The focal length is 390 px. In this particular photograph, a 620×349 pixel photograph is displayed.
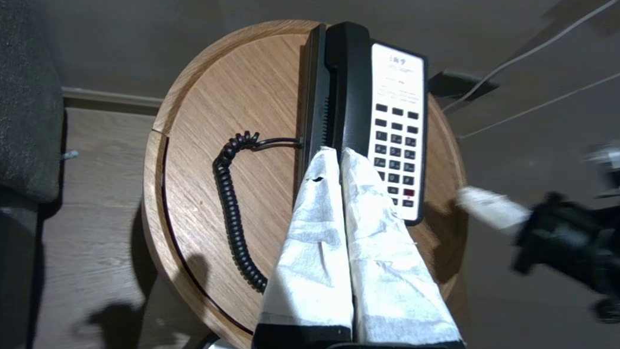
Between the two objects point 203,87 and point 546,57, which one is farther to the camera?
point 546,57

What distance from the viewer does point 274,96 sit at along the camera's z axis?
46.2 cm

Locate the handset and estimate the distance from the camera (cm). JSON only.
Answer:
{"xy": [346, 92], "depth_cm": 40.7}

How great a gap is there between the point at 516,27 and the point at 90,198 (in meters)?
0.93

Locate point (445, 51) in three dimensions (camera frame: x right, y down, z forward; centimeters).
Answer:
(26.7, -24.1, 76.3)

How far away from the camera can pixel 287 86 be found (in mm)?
473

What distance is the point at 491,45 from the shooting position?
2.473 feet

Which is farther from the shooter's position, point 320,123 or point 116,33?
point 116,33

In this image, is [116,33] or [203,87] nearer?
[203,87]

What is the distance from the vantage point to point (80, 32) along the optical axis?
0.58 metres

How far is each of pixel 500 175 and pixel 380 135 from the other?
820 mm

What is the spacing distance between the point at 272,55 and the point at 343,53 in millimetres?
101

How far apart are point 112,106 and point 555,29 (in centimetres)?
92.0

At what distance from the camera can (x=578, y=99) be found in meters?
0.93

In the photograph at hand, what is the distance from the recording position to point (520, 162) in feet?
3.49

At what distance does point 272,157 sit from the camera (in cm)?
44.1

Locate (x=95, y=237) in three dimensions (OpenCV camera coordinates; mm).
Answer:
(-479, 142, 842)

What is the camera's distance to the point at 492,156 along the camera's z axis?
1144mm
